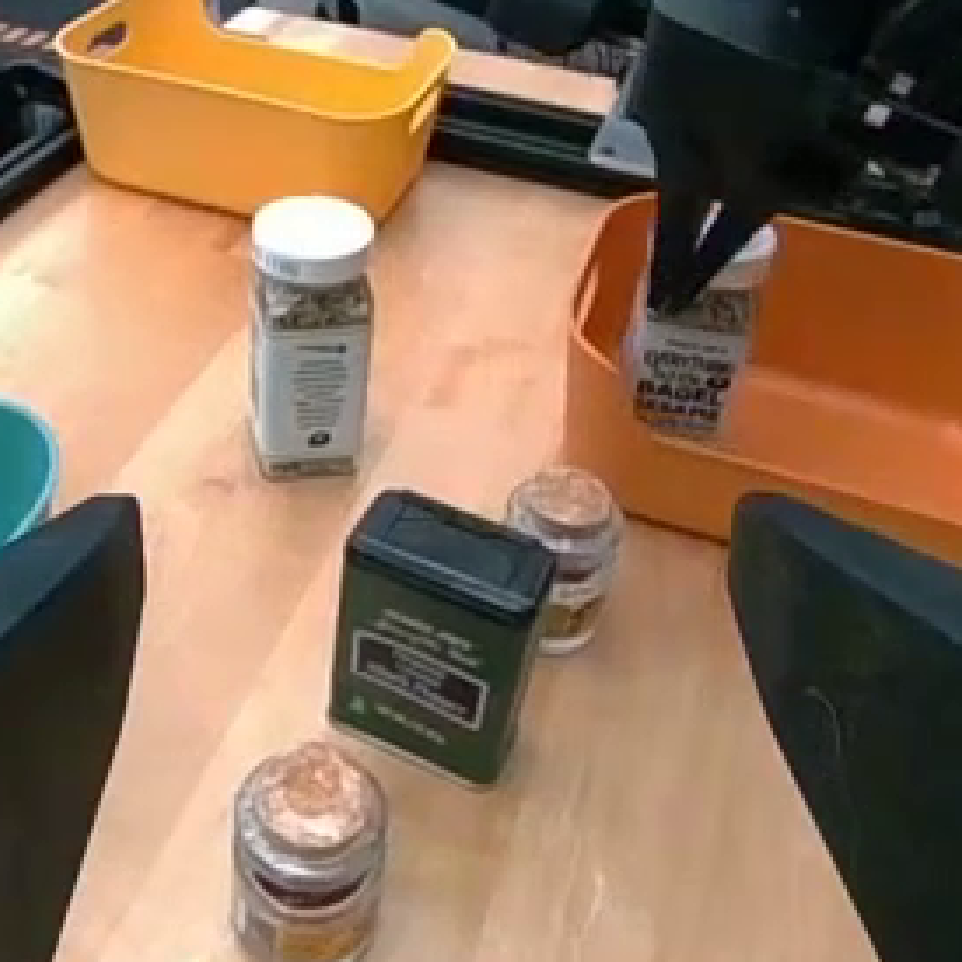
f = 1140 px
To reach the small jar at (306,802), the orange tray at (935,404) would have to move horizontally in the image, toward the left.
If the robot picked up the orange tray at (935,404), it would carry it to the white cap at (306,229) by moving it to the left in the frame.
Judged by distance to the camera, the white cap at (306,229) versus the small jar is farther.
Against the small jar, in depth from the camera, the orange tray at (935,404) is farther.
